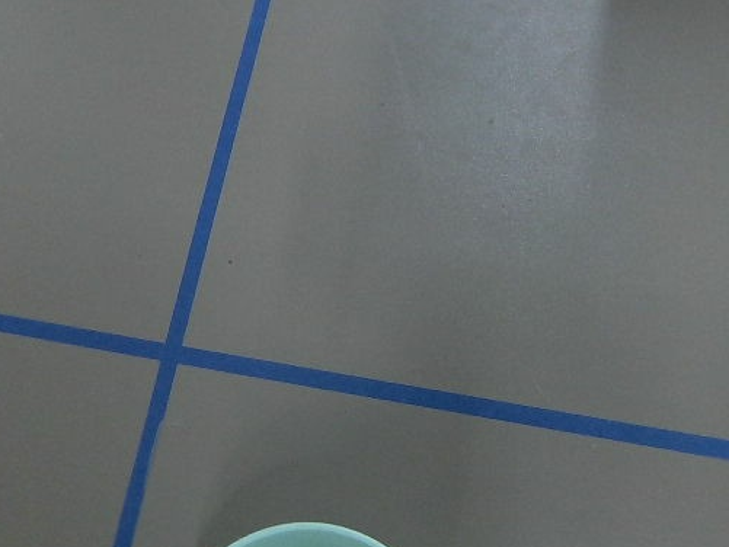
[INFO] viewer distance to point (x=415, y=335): 38 cm
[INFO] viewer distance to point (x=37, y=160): 42 cm
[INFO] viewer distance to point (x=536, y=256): 38 cm
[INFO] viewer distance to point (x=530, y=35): 40 cm
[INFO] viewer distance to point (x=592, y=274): 37 cm
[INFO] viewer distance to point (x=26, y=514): 38 cm
